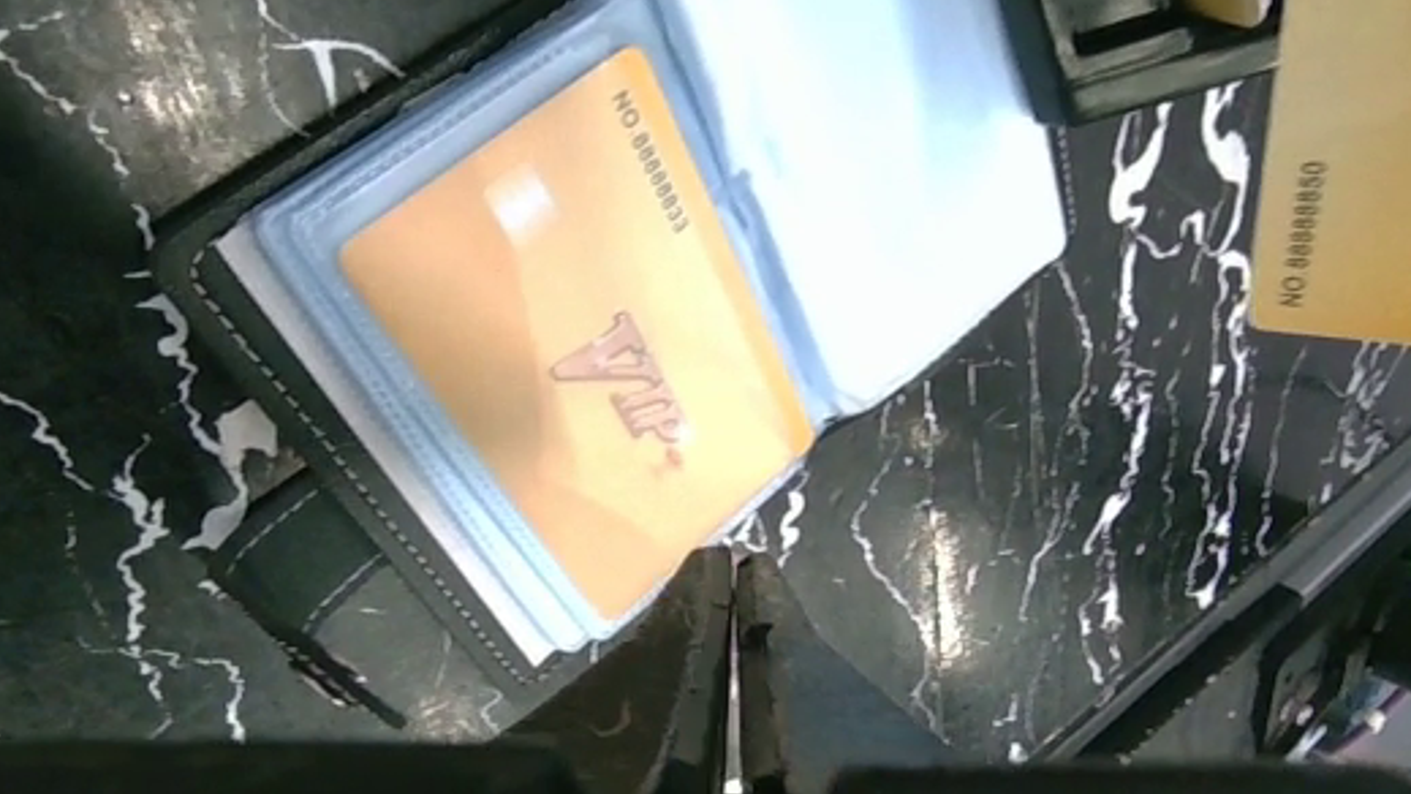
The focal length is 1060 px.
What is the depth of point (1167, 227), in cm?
28.4
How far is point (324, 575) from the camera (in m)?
0.166
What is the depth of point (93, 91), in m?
0.126
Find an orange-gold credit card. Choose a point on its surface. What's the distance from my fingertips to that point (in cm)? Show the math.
Where the fingertips would meet: at (729, 572), depth ≈ 14.9 cm
Orange-gold credit card: at (561, 289), depth ≈ 16.1 cm
Forward = object depth − fingertip depth = 16.1 − 14.9 = 1.2 cm
Right of the fingertips ≈ -2.6 cm
Down from the fingertips ≈ -4.1 cm
Distance = √(forward² + right² + down²) = √(1.2² + (-2.6)² + (-4.1)²) = 5.0 cm
